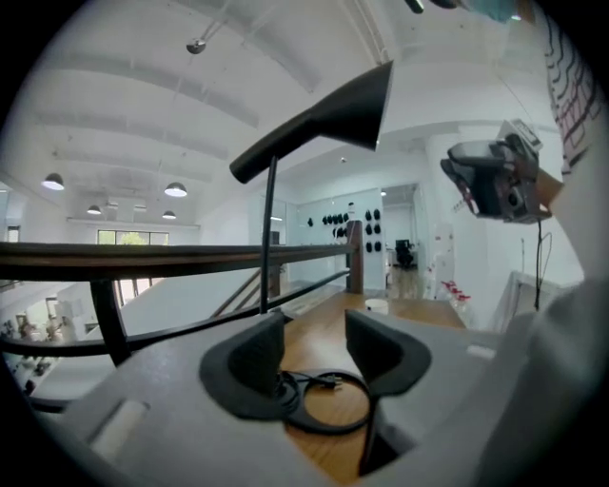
> What's farther from the viewpoint: the spot at 300,304 or the spot at 328,213?
the spot at 328,213
> Estimate the true distance between the spot at 326,226 and the spot at 383,284.
2.25 meters
> Tell me how far it is between the spot at 300,304 and the spot at 239,317.
2.22 meters
> Need to know the nearer one: the spot at 269,117 or the spot at 219,207.
the spot at 269,117
> Is the distance from the camera to the spot at 239,317 greater than the distance to the spot at 326,226? Yes or no?
no
> Range to the spot at 383,284?
3.39 meters
